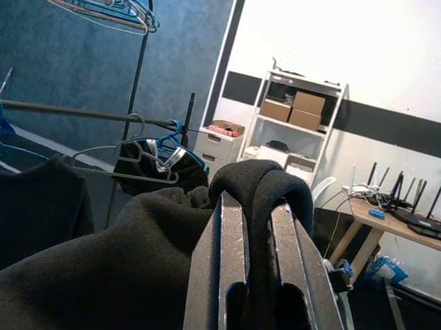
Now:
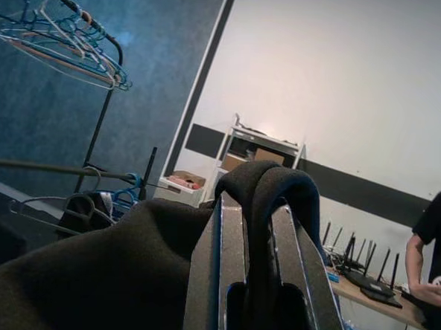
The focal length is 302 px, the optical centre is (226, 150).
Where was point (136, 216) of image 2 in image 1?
on the gripper
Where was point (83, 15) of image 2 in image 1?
out of view
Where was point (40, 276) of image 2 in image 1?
on the gripper
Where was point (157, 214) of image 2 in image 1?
on the gripper
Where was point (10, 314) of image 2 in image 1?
on the gripper
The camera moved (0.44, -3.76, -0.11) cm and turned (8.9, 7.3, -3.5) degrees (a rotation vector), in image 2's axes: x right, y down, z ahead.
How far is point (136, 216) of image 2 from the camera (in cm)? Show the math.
Same point in image 1: it moves with the camera, so can't triangulate
Depth by eye ~ 12.8 cm
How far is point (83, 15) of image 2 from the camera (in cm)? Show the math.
Same point in image 1: out of view, so can't triangulate
Depth by eye ~ 90.4 cm
